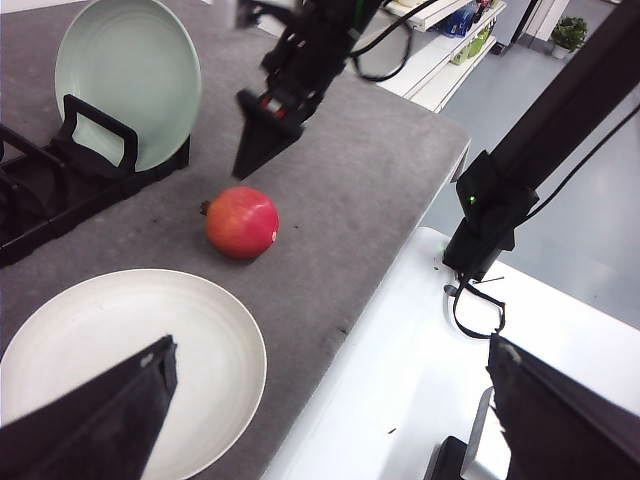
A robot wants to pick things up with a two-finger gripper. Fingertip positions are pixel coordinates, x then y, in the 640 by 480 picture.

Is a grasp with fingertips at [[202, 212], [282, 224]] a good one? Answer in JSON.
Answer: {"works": true}

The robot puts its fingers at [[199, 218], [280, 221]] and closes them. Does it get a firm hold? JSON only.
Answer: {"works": true}

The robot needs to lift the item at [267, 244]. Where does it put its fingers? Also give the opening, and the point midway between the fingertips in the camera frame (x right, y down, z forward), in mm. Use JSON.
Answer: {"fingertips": [[201, 217], [282, 231]], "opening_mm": 90, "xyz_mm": [-100, -16, 506]}

